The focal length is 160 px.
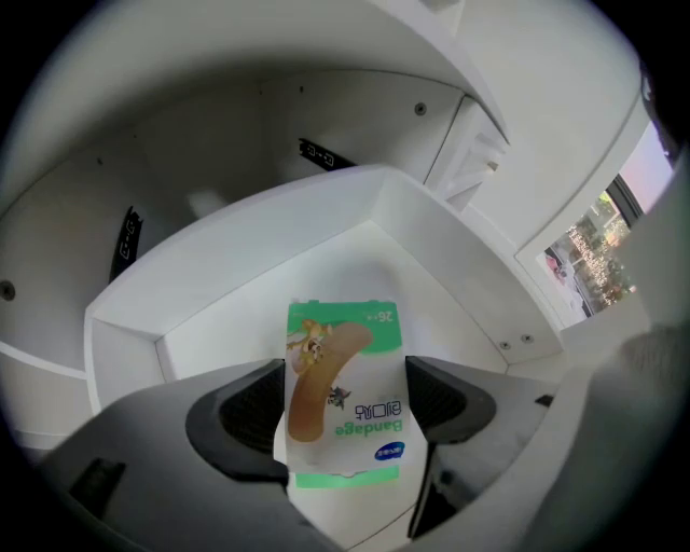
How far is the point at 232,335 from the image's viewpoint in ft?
0.46

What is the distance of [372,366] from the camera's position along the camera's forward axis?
9.9 cm

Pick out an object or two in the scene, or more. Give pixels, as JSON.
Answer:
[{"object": "open white drawer", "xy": [217, 312]}]

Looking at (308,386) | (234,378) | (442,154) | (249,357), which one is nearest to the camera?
(234,378)

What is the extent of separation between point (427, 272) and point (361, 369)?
0.15m

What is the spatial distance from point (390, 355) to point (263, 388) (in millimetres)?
82

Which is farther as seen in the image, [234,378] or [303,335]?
[303,335]

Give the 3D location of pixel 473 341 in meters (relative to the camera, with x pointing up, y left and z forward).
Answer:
(-0.081, -0.156, 0.160)

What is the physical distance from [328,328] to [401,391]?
68 millimetres

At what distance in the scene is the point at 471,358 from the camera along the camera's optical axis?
0.15 meters

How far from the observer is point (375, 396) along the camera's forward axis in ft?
0.31

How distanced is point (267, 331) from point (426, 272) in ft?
0.65

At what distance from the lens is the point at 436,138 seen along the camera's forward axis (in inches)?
5.97

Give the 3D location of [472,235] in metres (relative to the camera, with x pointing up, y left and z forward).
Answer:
(0.039, -0.126, 0.135)

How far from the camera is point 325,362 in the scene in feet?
0.33

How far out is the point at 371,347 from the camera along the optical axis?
0.10 metres

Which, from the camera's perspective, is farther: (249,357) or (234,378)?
(249,357)

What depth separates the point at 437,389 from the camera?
0.225 ft
